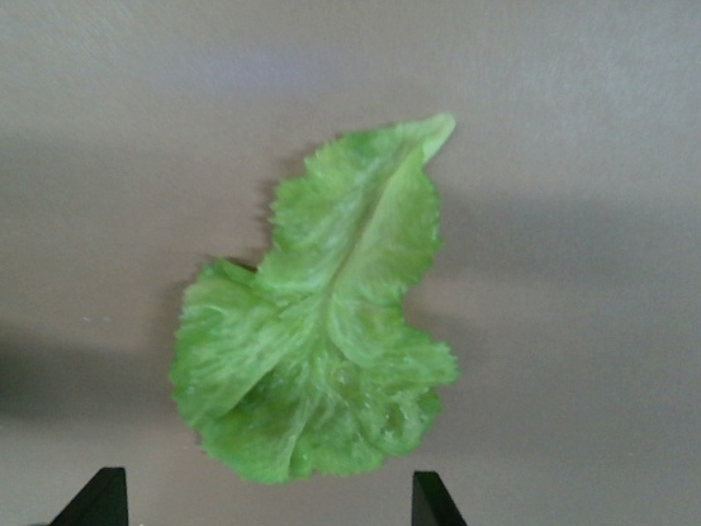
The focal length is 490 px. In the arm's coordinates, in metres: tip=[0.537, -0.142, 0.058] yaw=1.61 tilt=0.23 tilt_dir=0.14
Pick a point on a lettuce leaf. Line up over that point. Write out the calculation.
Lettuce leaf: at (301, 374)
Where the gripper would land: (276, 405)
Error right in the image ≈ 0.011 m
Error up in the image ≈ 0.014 m
Image right, in the arm's axes = (cos(yaw), sin(yaw)) = (cos(1.61), sin(1.61)) = (-0.039, 0.999)
Image up, in the arm's axes = (-sin(yaw), cos(yaw)) = (-0.999, -0.039)
Move = error right × image right + error up × image up = 0.011 × (-0.039, 0.999) + 0.014 × (-0.999, -0.039) = (-0.014, 0.010) m
Goal = tip + move = (0.537, -0.142) + (-0.014, 0.010) = (0.523, -0.132) m
Distance to move = √((-0.014)² + 0.010²) = 0.017 m
Lined up before moving (within 0.02 m)? 0.017 < 0.02, so yes
